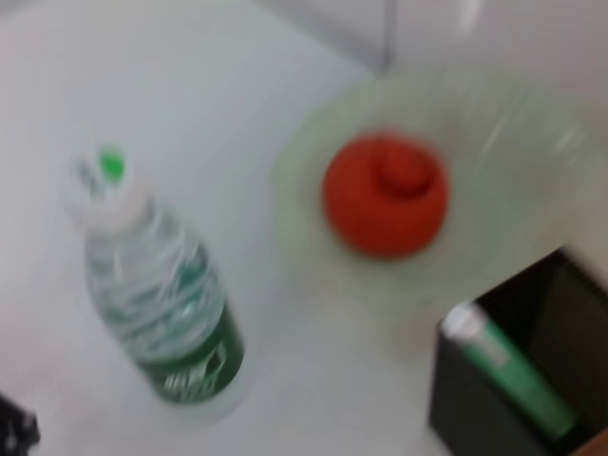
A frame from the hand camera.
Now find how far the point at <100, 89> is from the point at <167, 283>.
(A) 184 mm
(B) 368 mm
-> B
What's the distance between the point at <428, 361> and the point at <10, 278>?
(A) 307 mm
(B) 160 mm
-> A
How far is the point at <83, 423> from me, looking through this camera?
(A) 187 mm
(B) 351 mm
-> B
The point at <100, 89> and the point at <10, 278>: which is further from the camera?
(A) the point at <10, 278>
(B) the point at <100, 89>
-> B
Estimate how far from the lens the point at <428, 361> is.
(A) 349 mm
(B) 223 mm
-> A
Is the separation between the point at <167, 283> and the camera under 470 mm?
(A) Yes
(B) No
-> A
